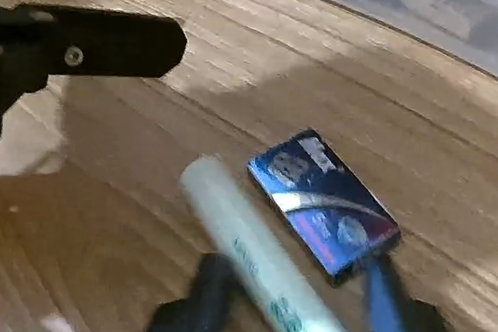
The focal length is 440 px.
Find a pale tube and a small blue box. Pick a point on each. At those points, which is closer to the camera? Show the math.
Pale tube: at (294, 314), depth ≈ 10.7 cm
Small blue box: at (323, 214), depth ≈ 13.3 cm
Comparison: 10.7 < 13.3
Closer: pale tube
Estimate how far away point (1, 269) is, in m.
0.13
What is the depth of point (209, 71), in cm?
18.3
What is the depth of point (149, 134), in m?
0.16
